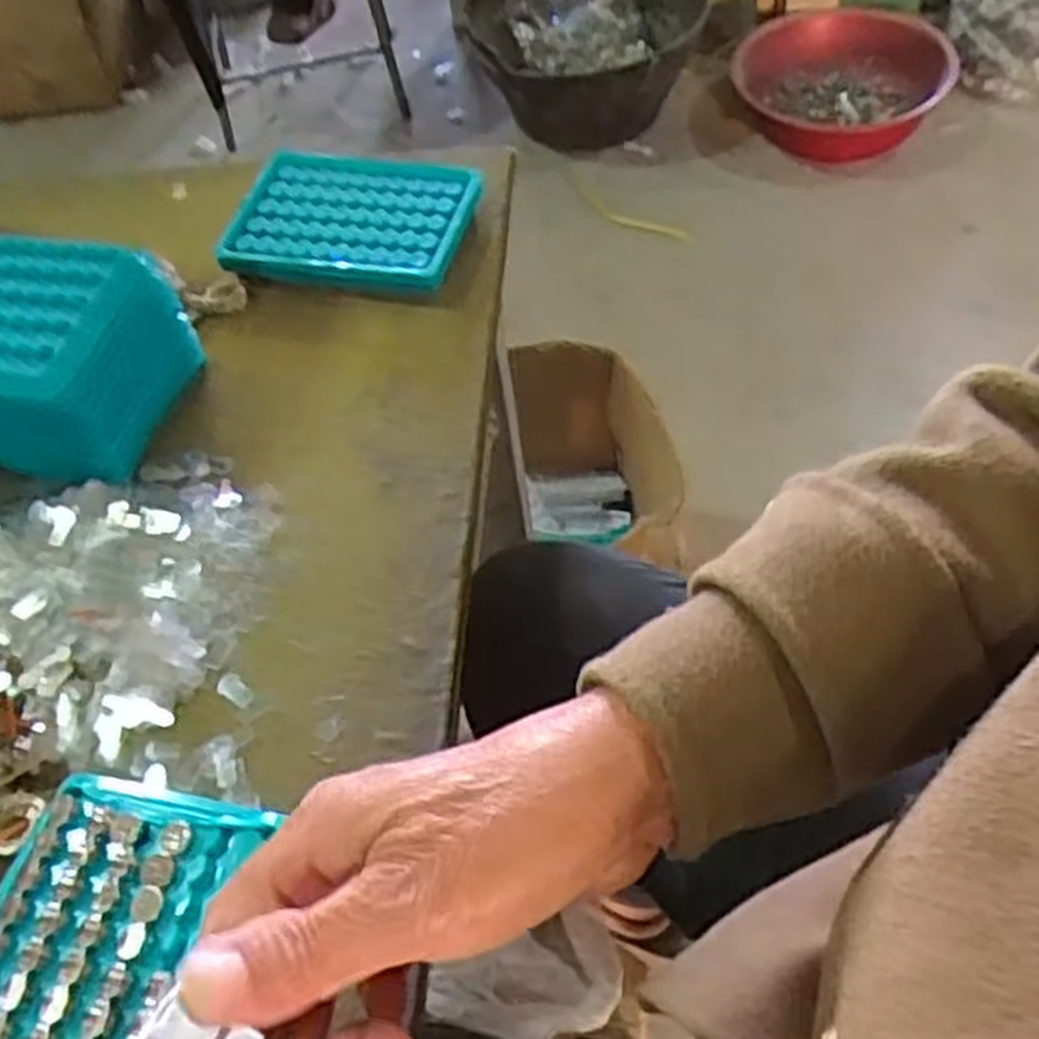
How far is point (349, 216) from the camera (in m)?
0.571
